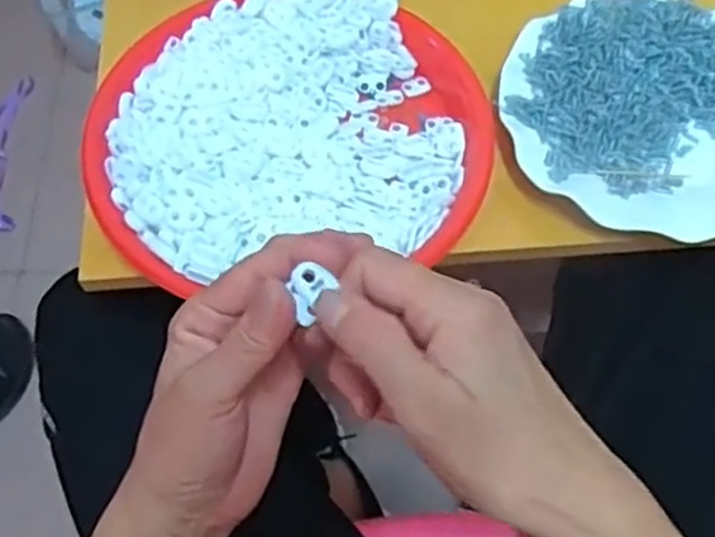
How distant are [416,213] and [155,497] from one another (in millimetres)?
220

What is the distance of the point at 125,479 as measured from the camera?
33.4cm

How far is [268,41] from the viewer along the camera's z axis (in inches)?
19.33

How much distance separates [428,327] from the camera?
288mm

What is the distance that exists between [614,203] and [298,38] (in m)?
0.22

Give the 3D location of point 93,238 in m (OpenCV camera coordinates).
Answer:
(-0.157, -0.018, 0.464)

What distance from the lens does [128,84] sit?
1.600 feet

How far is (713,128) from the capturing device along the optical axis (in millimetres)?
499

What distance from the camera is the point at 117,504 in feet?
1.09

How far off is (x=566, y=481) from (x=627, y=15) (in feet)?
1.16

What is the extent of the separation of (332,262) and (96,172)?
208 millimetres

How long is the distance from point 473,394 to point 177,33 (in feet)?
1.08

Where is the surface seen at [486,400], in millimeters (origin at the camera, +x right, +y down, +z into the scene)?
(43, 44, 275)

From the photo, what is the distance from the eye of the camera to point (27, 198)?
103.0 centimetres

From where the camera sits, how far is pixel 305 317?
1.001 ft

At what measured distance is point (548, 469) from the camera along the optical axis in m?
0.27

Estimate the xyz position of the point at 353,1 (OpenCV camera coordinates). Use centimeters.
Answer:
(-0.3, -17.2, 50.8)
